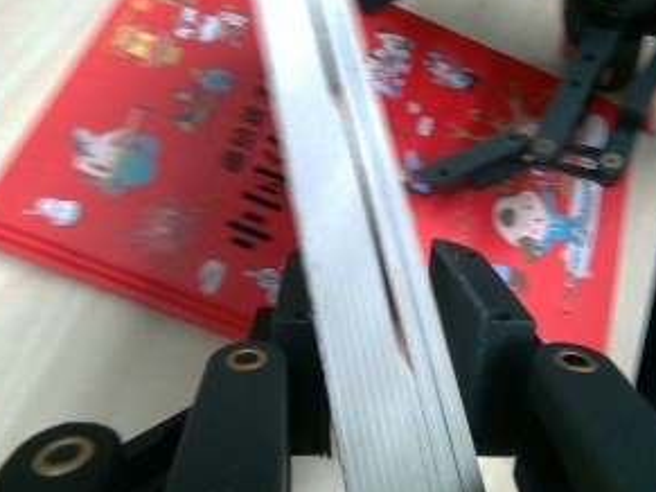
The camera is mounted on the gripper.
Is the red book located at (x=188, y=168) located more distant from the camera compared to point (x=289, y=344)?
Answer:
Yes
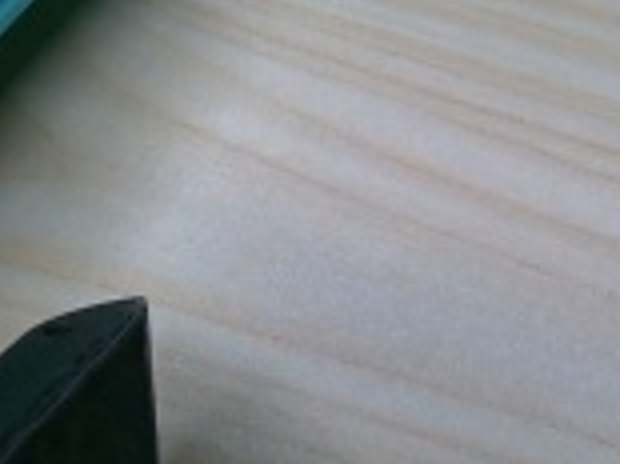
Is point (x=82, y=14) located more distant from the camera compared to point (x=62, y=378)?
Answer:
Yes
